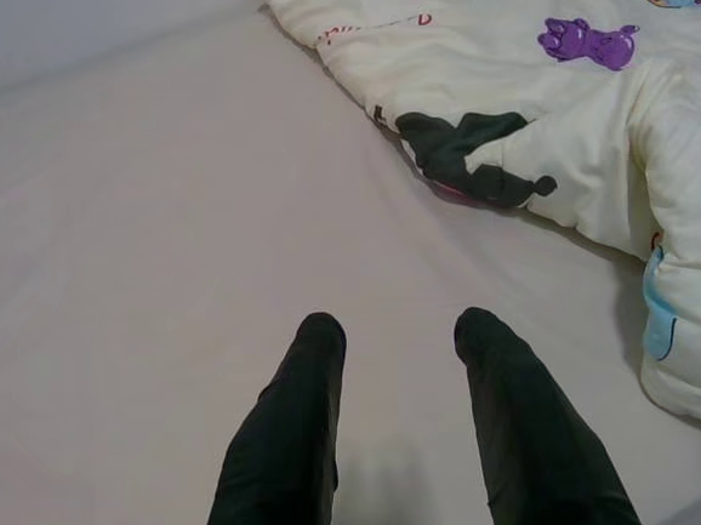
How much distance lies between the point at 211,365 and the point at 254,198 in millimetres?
189

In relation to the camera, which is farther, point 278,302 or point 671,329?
point 278,302

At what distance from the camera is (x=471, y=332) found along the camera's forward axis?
0.317 feet

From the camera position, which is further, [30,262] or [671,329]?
[30,262]

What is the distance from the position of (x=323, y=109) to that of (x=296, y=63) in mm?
119

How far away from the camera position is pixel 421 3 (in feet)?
2.002

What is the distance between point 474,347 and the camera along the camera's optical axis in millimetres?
93

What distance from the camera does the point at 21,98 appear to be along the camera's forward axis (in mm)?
767

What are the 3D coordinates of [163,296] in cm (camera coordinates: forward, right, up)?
(47.0, -17.6, -3.2)

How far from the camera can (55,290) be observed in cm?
49.8

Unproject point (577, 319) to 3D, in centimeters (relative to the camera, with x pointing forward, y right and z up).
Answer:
(38.7, 18.0, -4.5)

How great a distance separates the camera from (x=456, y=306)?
16.17 inches

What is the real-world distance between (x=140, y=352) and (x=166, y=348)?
0.024 meters

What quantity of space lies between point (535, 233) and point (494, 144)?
8.7 cm

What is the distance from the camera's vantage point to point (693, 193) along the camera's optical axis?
33.0cm

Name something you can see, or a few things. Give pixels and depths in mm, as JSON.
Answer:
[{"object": "bare sheet", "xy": [154, 210], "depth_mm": 545}]

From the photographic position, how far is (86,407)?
0.414 meters

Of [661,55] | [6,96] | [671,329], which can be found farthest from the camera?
[6,96]
